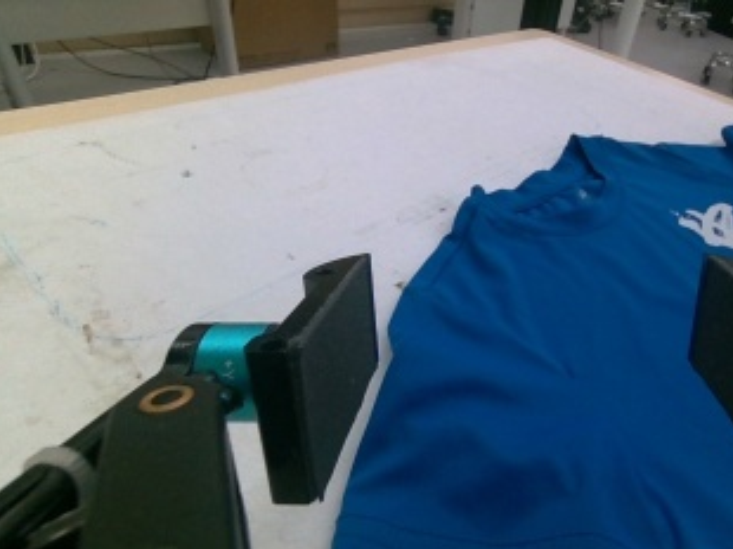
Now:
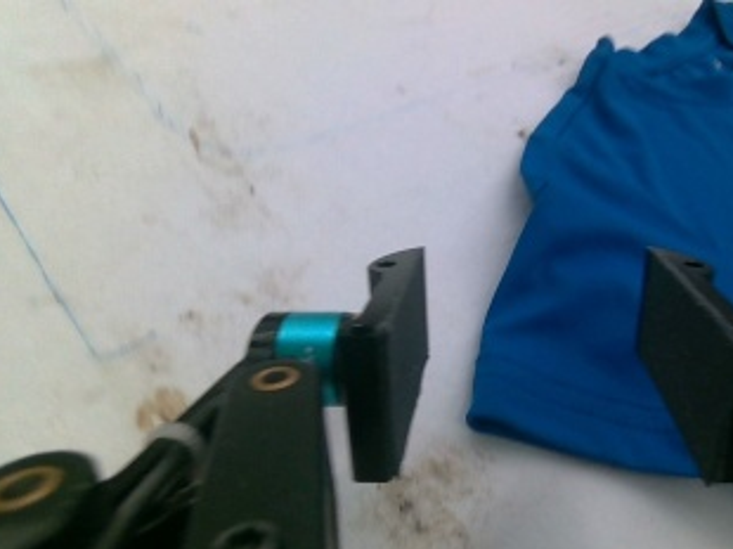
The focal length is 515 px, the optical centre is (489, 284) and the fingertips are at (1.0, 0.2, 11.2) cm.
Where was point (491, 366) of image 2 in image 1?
[350, 525]
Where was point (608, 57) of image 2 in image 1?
[478, 204]
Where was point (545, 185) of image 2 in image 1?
[410, 339]
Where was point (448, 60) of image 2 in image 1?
[336, 222]
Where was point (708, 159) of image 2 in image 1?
[571, 286]
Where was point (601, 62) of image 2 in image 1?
[472, 209]
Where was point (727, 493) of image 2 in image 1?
out of view
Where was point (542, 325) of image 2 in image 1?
[403, 478]
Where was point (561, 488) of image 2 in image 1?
out of view
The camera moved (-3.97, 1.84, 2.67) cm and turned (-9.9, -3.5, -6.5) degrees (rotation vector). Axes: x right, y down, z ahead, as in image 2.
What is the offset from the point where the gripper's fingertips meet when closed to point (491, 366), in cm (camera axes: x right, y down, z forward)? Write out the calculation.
Match in image 1: (350, 525)
Lens distortion: small
Without the rotation = (350, 525) rotated by (9.9, 3.5, 6.5) degrees = (371, 407)
Disparity in x = 371 - 491 = -120 px
Pixels from centre = 371 - 489 = -118 px
Depth = (focal length * move right - pixels from centre * move ahead) / disparity = (515 * (-3.97) - (-118) * 2.67) / (-120) = (-2044.55 - (-315.06)) / (-120) = -1729.49 / (-120) = 14.4 cm
Right of the camera = (x - centre x) * depth / focal length = (491 - 489) * 14.4 / 515 = 0.1 cm
Down from the camera = (y - centre y) * depth / focal length = (366 - 284) * 14.4 / 515 = 2.3 cm
From the fingertips = (right, down, depth) - fingertips = (0.1, 2.3, 14.4) - (1.0, 0.2, 11.2) = (-0.9, 2.1, 3.2) cm
Between the fingers? no
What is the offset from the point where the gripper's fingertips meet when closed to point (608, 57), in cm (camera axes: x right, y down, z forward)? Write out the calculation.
Match in image 1: (478, 204)
Lens distortion: small
Without the rotation = (478, 204) rotated by (9.9, 3.5, 6.5) degrees = (524, 110)
Disparity in x = 524 - 608 = -84 px
Pixels from centre = 524 - 489 = 35 px
Depth = (focal length * move right - pixels from centre * move ahead) / disparity = (515 * (-3.97) - 35 * 2.67) / (-84) = (-2044.55 - 93.45) / (-84) = -2138 / (-84) = 25.5 cm
Right of the camera = (x - centre x) * depth / focal length = (608 - 489) * 25.5 / 515 = 5.9 cm
Down from the camera = (y - centre y) * depth / focal length = (57 - 284) * 25.5 / 515 = -11.2 cm
From the fingertips = (right, down, depth) - fingertips = (5.9, -11.2, 25.5) - (1.0, 0.2, 11.2) = (4.9, -11.4, 14.3) cm
Between the fingers? no
